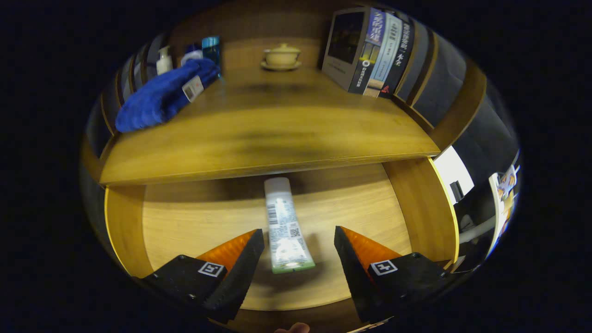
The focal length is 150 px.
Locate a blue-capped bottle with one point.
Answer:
[212, 48]

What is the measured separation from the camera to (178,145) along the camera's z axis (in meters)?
0.119

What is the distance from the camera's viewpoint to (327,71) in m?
0.269

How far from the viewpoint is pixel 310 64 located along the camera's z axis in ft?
1.036

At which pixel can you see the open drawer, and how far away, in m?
[194, 217], 0.177 m

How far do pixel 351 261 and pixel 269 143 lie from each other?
0.127m

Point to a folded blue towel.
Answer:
(162, 95)

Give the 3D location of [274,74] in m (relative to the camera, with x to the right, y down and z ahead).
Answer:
(-0.052, -0.235, 0.249)

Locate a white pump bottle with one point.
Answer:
[163,60]

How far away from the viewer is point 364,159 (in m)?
0.133

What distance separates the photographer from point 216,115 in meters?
0.149

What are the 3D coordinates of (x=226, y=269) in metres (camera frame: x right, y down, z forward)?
(-0.043, 0.066, 0.064)

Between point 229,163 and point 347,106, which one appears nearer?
point 229,163

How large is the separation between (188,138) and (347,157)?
0.531 ft

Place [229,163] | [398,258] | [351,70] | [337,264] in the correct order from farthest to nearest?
[351,70]
[337,264]
[229,163]
[398,258]

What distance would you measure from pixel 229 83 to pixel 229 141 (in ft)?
0.612

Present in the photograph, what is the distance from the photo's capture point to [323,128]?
15.0cm

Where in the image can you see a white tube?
(284, 226)

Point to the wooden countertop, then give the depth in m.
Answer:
[277,125], 0.145 m

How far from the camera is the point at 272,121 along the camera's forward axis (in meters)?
0.147

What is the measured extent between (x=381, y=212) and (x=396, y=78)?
11.12 inches

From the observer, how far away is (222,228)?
17.7cm
